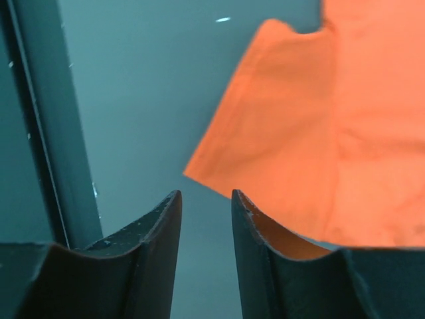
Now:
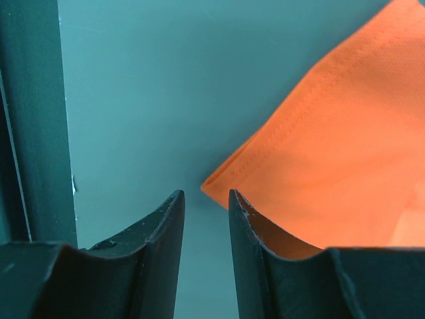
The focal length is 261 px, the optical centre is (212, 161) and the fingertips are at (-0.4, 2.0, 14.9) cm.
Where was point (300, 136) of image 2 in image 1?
[241, 121]
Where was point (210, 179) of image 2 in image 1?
[187, 165]
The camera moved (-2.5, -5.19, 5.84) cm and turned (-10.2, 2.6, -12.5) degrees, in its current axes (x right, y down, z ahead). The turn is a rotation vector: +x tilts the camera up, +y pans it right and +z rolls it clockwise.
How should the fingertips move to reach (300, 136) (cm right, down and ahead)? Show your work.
In image 1: (241, 121)
Lens distortion: small
Corrected for the turn = (241, 121) rotated by (10.2, -2.6, 12.5) degrees = (244, 79)
Parallax in y = 79 − 136 = -57 px
Pixels from centre = 79 − 161 = -82 px
Depth = (focal length × move down − pixels from centre × move ahead) / parallax = (261 × (-5.19) − (-82) × 5.84) / (-57) = (-1354.59 − (-478.88)) / (-57) = -875.71 / (-57) = 15.4 cm
Right of the camera = (x − centre x) × depth / focal length = (300 − 212) × 15.4 / 261 = 5.2 cm
Down from the camera = (y − centre y) × depth / focal length = (136 − 161) × 15.4 / 261 = -1.5 cm
Offset = (right, down, depth) − fingertips = (5.2, -1.5, 15.4) − (-0.4, 2.0, 14.9) = (5.6, -3.5, 0.5) cm
Would the fingertips close on that exact spot? no
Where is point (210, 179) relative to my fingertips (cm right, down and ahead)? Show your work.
In image 1: (187, 165)
Lens distortion: small
Corrected for the turn = (187, 165) rotated by (10.2, -2.6, 12.5) degrees = (179, 111)
Parallax in y = 111 − 179 = -68 px
Pixels from centre = 111 − 161 = -50 px
Depth = (focal length × move down − pixels from centre × move ahead) / parallax = (261 × (-5.19) − (-50) × 5.84) / (-68) = (-1354.59 − (-292)) / (-68) = -1062.59 / (-68) = 15.6 cm
Right of the camera = (x − centre x) × depth / focal length = (210 − 212) × 15.6 / 261 = -0.1 cm
Down from the camera = (y − centre y) × depth / focal length = (179 − 161) × 15.6 / 261 = 1.1 cm
Offset = (right, down, depth) − fingertips = (-0.1, 1.1, 15.6) − (-0.4, 2.0, 14.9) = (0.3, -0.9, 0.7) cm
Would the fingertips close on that exact spot? maybe
